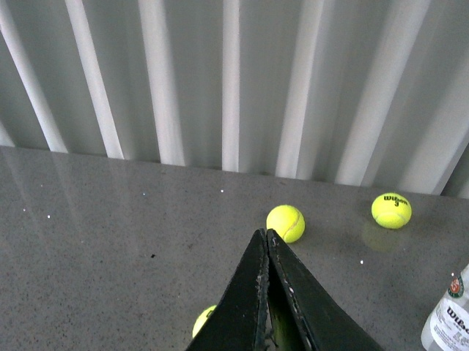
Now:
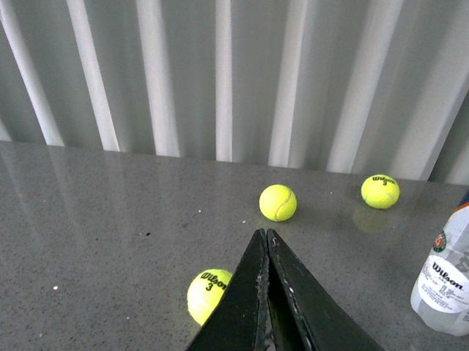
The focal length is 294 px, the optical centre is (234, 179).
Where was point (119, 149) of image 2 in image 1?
[123, 157]
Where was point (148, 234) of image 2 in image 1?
[153, 256]
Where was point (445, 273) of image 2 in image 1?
[460, 321]
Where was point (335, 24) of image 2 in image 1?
[351, 34]
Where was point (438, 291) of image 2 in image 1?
[452, 336]
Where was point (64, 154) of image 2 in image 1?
[68, 162]
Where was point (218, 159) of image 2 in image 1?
[224, 169]
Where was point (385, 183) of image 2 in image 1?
[397, 204]
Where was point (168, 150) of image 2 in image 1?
[173, 158]
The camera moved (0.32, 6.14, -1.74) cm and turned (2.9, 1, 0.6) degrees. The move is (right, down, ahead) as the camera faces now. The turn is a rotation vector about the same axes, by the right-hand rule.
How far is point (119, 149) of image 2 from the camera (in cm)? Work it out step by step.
In image 1: (123, 157)
Lens distortion: small
Without the rotation = (123, 157) rotated by (-2.9, -1, -0.6) degrees = (117, 173)
Parallax in y = 173 - 149 = 24 px
Pixels from centre = 173 - 179 = -6 px
Depth = (focal length * move down - pixels from centre * move ahead) / parallax = (294 * 6.14 - (-6) * (-1.74)) / 24 = (1805.16 - 10.44) / 24 = 1794.72 / 24 = 74.8 cm
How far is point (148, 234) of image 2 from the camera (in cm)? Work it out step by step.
In image 1: (153, 256)
Lens distortion: small
Without the rotation = (153, 256) rotated by (-2.9, -1, -0.6) degrees = (147, 273)
Parallax in y = 273 - 234 = 39 px
Pixels from centre = 273 - 179 = 94 px
Depth = (focal length * move down - pixels from centre * move ahead) / parallax = (294 * 6.14 - 94 * (-1.74)) / 39 = (1805.16 - (-163.56)) / 39 = 1968.72 / 39 = 50.5 cm
